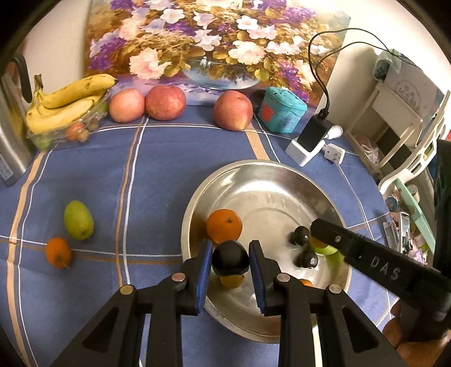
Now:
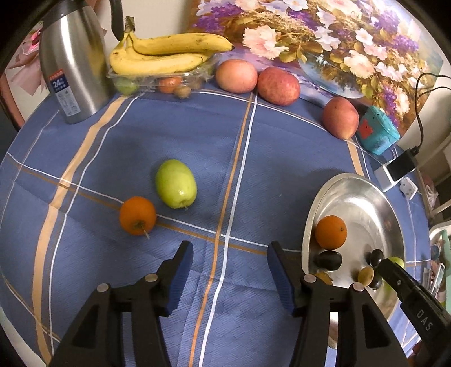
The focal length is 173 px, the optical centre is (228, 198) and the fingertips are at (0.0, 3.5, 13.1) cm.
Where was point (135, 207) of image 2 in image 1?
[53, 246]
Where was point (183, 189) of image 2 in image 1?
[80, 223]
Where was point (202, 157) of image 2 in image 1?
[98, 191]
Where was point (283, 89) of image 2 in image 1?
[166, 103]
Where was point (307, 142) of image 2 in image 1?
[195, 145]
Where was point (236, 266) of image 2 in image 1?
[138, 279]
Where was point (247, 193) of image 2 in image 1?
[136, 211]
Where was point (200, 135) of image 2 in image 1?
[96, 171]
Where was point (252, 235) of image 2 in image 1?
[144, 248]
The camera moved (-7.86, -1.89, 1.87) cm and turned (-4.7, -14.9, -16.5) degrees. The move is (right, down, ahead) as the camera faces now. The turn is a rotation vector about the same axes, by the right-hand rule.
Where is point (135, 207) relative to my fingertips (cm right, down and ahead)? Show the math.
Same point in image 1: (53, 246)
Lens distortion: too large to triangulate
Depth by eye ≈ 13.6 cm
Right of the camera ≈ -8.1 cm
Down from the camera ≈ 0.8 cm
From the fingertips = (right, down, depth) - fingertips = (-8.1, 0.8, 13.6) - (0.0, 3.5, 13.1) = (-8.1, -2.7, 0.5) cm
Would the fingertips close on that exact spot? no
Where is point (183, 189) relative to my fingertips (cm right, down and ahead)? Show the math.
Same point in image 1: (80, 223)
Lens distortion: too large to triangulate
Depth by eye ≈ 15.1 cm
Right of the camera = (x - centre x) × depth / focal length = (183 - 228) × 15.1 / 173 = -3.9 cm
Down from the camera = (y - centre y) × depth / focal length = (189 - 198) × 15.1 / 173 = -0.8 cm
From the fingertips = (right, down, depth) - fingertips = (-3.9, -0.8, 15.1) - (0.0, 3.5, 13.1) = (-3.9, -4.3, 2.0) cm
Would the fingertips close on that exact spot? no
